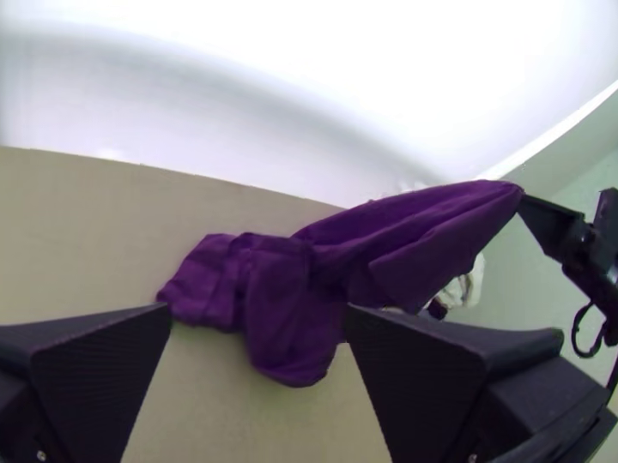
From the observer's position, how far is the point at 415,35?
386 mm

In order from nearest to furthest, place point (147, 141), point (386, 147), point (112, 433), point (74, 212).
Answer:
point (112, 433) < point (74, 212) < point (147, 141) < point (386, 147)

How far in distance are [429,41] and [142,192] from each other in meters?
0.53

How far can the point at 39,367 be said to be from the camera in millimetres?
32

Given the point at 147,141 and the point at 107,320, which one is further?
the point at 147,141

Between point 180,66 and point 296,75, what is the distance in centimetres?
18.0

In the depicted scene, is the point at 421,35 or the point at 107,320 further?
the point at 421,35

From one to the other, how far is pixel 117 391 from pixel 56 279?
11.85 inches

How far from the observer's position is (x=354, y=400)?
1.475ft

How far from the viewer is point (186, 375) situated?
0.30 m

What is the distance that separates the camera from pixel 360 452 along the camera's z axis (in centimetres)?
40.8

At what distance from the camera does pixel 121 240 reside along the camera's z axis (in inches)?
12.72

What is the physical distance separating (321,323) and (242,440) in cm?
19.3

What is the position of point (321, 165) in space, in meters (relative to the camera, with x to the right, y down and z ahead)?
(0.031, -0.154, 0.676)

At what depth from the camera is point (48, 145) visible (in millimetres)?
356

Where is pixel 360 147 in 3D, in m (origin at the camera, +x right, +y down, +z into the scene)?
(0.123, -0.189, 0.653)

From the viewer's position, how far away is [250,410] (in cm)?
33.2

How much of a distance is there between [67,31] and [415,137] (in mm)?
716

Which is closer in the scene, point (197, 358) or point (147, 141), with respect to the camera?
point (197, 358)

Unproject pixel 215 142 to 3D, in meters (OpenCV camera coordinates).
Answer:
(-0.171, -0.168, 0.516)

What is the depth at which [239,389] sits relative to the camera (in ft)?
1.10

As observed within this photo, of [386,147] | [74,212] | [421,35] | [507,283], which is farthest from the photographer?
[507,283]

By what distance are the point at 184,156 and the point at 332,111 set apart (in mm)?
295
